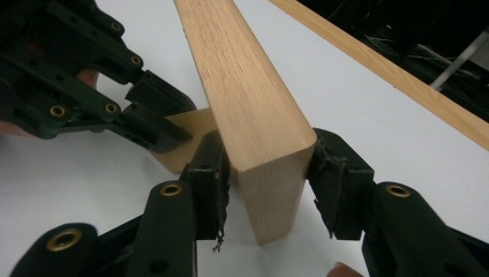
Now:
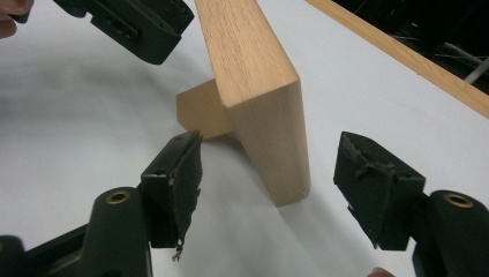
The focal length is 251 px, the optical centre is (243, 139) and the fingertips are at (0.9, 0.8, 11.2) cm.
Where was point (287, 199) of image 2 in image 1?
[271, 238]
